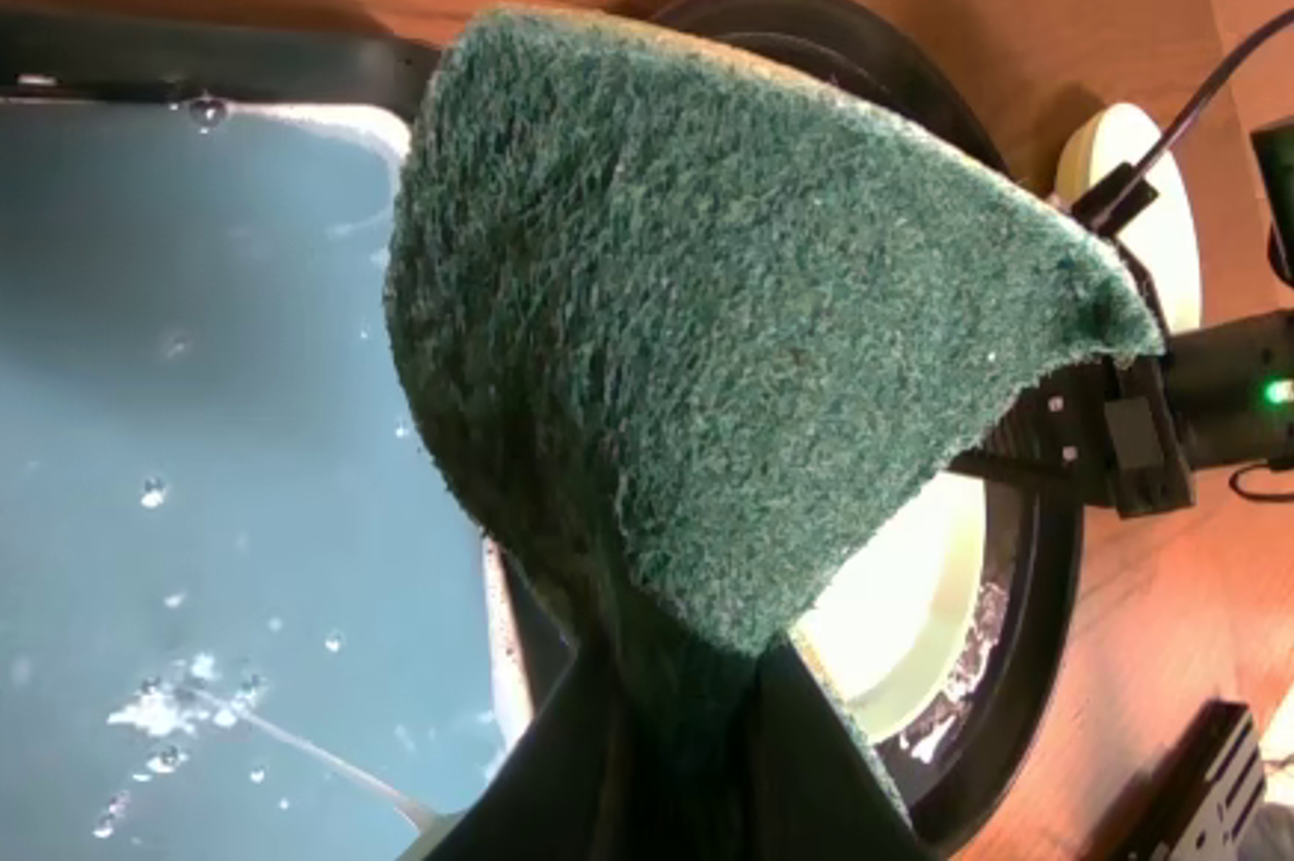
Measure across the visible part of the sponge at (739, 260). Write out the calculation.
Physical span ≈ 5.3 cm
Endpoints: (475, 519), (890, 113)
Span in the image = sqrt((890 - 475)^2 + (519 - 113)^2) = 581 px
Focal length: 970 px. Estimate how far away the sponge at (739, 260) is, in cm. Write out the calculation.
Distance = focal length * physical span / span in the image = 970 * 5.3 / 581 = 8.8 cm
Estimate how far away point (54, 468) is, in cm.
21.0
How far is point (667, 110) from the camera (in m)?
0.082
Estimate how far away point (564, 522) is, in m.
0.086
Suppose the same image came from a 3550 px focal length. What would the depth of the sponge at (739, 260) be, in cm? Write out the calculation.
Distance = focal length * physical span / span in the image = 3550 * 5.3 / 581 = 32.4 cm
